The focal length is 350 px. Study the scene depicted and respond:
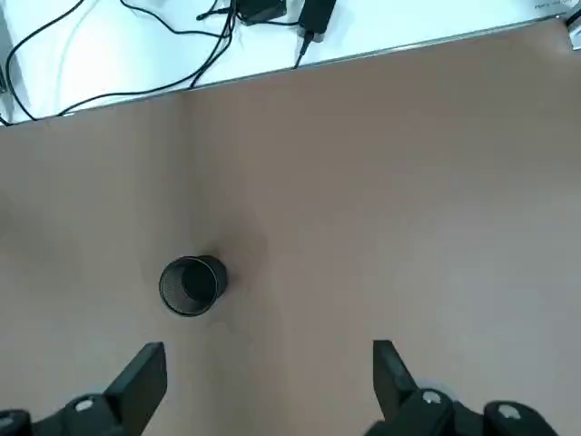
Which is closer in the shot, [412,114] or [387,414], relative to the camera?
[387,414]

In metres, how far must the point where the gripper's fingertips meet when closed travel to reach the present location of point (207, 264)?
0.413

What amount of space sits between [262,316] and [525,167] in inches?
20.71

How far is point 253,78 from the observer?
638 mm

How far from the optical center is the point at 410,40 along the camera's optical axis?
63.7 centimetres

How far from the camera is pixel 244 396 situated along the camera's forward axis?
606 millimetres

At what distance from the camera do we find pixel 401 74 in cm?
62.5

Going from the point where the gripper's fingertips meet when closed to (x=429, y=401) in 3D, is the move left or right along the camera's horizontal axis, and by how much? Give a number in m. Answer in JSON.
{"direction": "right", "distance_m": 0.046}

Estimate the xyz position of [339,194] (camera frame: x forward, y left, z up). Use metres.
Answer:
(0.619, -0.085, 0.044)

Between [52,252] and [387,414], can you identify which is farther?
[52,252]

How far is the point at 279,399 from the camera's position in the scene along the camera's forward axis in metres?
0.604

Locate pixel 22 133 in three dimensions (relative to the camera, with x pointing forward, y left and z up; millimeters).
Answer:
(645, 498, 160)

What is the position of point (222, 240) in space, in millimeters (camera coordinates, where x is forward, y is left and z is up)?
(623, 122, -37)

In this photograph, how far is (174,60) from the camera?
25.47 inches

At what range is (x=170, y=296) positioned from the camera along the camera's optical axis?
1.797 feet

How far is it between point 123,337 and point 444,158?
64.9 cm

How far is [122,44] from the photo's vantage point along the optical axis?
651mm

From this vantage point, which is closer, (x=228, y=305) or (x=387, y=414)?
(x=387, y=414)

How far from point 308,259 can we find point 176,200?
10.13 inches

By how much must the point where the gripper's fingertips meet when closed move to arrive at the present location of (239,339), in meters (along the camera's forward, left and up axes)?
(0.457, 0.083, -0.154)

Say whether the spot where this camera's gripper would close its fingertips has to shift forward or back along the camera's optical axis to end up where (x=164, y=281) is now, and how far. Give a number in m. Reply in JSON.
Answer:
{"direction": "forward", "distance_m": 0.386}

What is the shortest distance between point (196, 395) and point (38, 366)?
28.8 cm

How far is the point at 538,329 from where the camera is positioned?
59.4 centimetres

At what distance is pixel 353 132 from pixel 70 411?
23.36 inches

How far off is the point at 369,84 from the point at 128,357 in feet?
2.121
